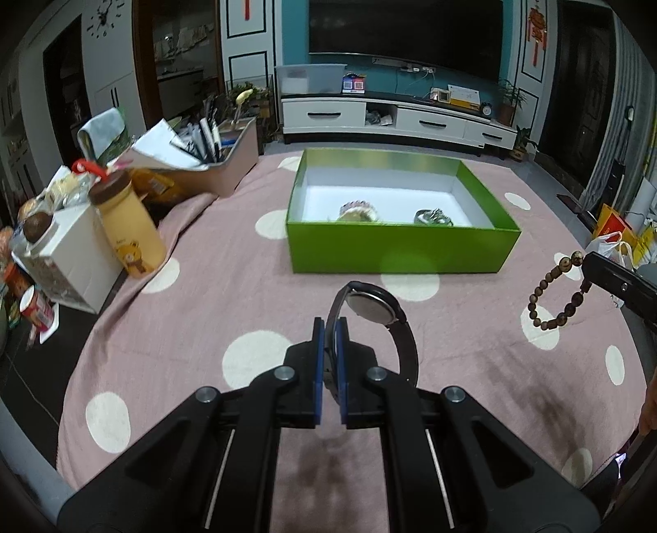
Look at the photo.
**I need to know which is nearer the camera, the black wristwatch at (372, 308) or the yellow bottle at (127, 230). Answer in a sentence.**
Weighing the black wristwatch at (372, 308) against the yellow bottle at (127, 230) for camera distance, the nearer is the black wristwatch.

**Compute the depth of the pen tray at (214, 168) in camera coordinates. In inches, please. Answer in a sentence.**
Looking through the camera, the pen tray at (214, 168) is about 14.7 inches away.

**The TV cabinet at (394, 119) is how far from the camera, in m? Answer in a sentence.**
The distance between the lens and the TV cabinet at (394, 119) is 1.657 metres.

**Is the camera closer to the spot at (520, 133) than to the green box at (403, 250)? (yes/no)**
no

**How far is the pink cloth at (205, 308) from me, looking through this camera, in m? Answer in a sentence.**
The pink cloth at (205, 308) appears at a camera distance of 0.253 metres.

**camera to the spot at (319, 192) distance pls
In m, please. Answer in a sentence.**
From the viewpoint of this photo, the spot at (319, 192) is 0.416 metres away.

